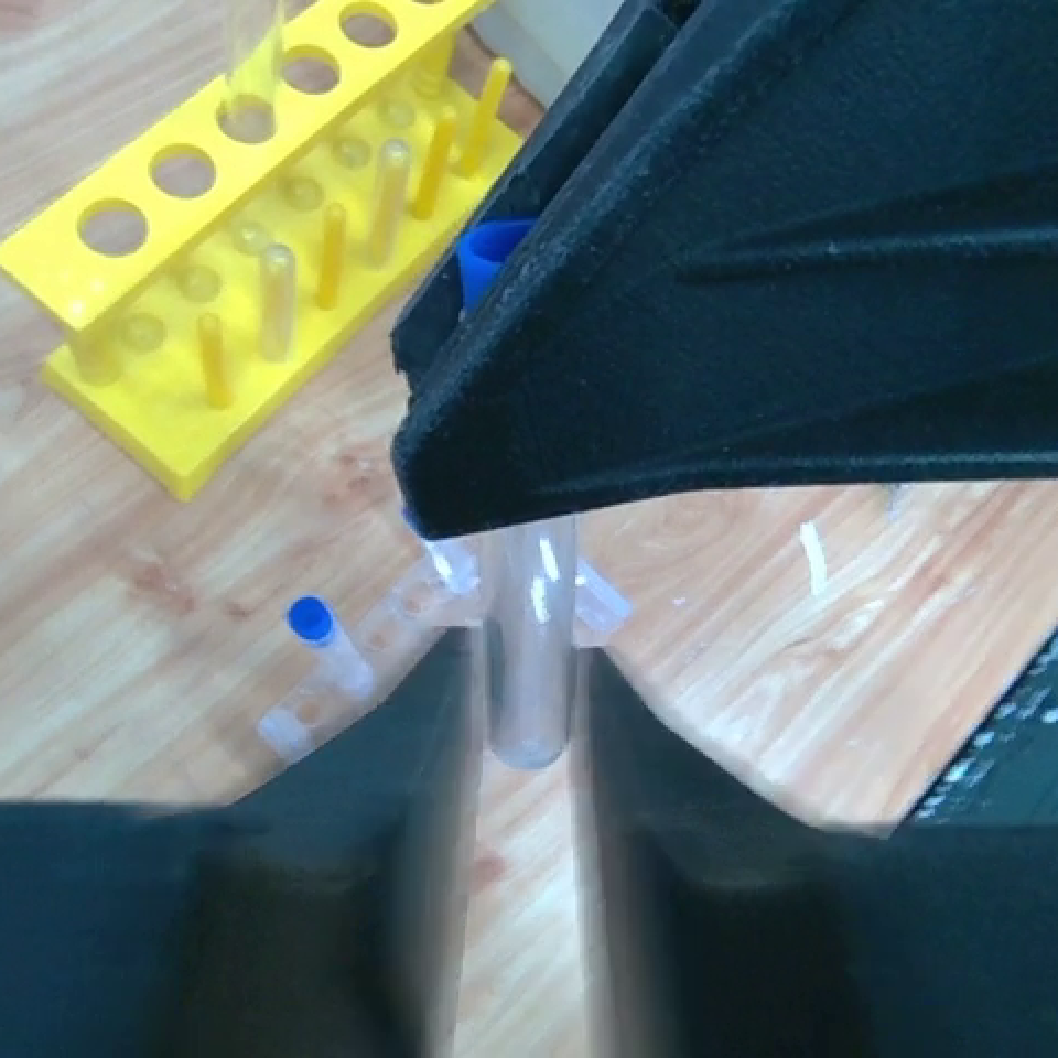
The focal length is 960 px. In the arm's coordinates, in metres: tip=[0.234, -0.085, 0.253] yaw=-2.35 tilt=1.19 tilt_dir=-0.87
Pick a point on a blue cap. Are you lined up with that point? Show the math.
Blue cap: pixel (311, 618)
Where the gripper would land if it went straight down: (391, 768)
Offset right in the image ≈ -0.035 m
Offset up in the image ≈ 0.040 m
Image right, in the arm's axes = (cos(yaw), sin(yaw)) = (cos(-2.35), sin(-2.35)) = (-0.703, -0.711)
Image up, in the arm's axes = (-sin(yaw), cos(yaw)) = (0.711, -0.703)
Move = offset right × image right + offset up × image up = -0.035 × (-0.703, -0.711) + 0.040 × (0.711, -0.703) = (0.053, -0.003) m
Goal = tip + move = (0.234, -0.085) + (0.053, -0.003) = (0.287, -0.088) m
Length of the move = √(0.053² + (-0.003)²) = 0.053 m
Lined up (within 0.02 m)? 0.053 ≥ 0.02, so no
